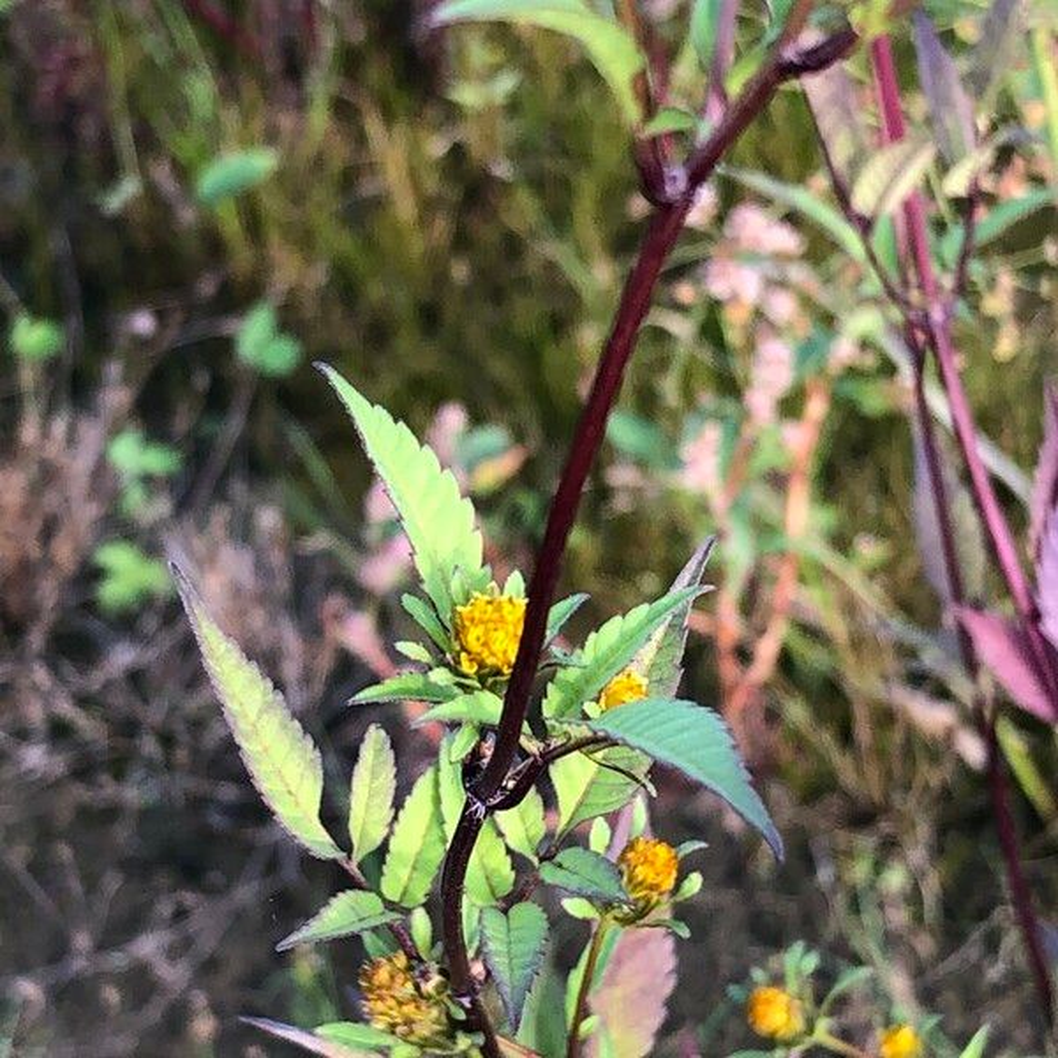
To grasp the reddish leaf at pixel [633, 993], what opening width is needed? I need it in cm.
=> 1.0 centimetres
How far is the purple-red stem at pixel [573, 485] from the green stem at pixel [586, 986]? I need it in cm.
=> 8.9 centimetres
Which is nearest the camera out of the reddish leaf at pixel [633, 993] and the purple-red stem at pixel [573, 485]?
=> the purple-red stem
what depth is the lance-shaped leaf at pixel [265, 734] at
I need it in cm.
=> 24.4 centimetres
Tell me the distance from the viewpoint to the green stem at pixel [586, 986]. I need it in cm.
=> 27.0 centimetres
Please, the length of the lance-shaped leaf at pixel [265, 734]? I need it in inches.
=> 1.5 inches
